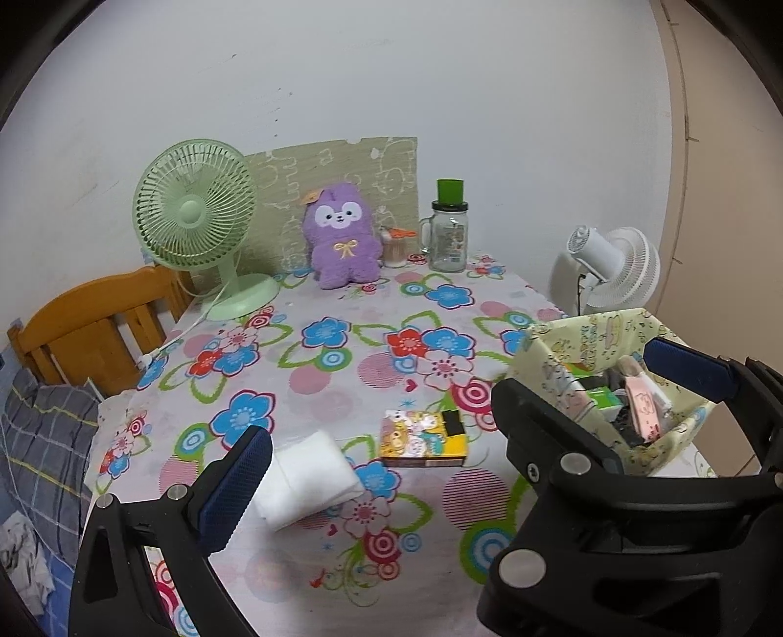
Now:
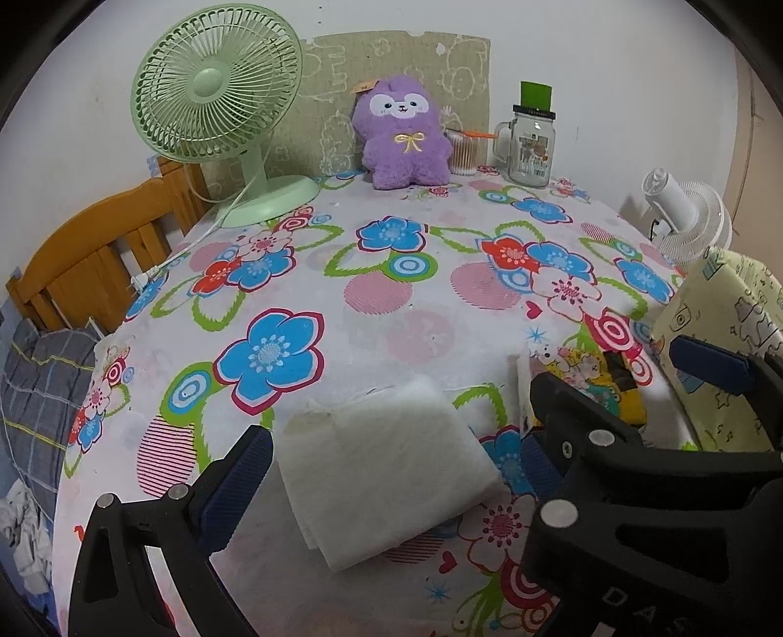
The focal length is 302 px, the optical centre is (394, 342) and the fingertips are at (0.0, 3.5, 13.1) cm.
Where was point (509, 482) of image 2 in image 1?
[371, 489]
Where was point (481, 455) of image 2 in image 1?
[351, 474]
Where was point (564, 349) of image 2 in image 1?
[410, 412]
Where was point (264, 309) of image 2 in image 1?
[239, 389]
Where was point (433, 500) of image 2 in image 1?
[320, 493]
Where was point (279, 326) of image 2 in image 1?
[249, 401]
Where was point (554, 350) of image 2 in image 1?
[403, 413]
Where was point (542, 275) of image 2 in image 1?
[426, 358]
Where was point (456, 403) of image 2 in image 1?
[347, 446]
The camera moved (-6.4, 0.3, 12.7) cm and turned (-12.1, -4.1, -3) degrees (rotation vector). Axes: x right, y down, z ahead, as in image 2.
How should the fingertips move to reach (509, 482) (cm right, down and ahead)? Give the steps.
In image 1: (371, 489)
Lens distortion: too large to triangulate
Depth ≈ 13.1 cm
Right of the camera ≈ 5.7 cm
Down from the camera ≈ 7.0 cm
Offset = (right, down, depth) - fingertips = (5.7, 7.0, 13.1) - (0.0, 3.5, 13.1) = (5.7, 3.5, 0.0) cm
Would the fingertips close on that exact spot? no
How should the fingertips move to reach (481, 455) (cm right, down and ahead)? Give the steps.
In image 1: (351, 474)
Lens distortion: too large to triangulate
Depth ≈ 12.6 cm
Right of the camera ≈ 3.9 cm
Down from the camera ≈ 5.1 cm
Offset = (right, down, depth) - fingertips = (3.9, 5.1, 12.6) - (0.0, 3.5, 13.1) = (3.9, 1.6, -0.5) cm
Would the fingertips close on that exact spot? maybe
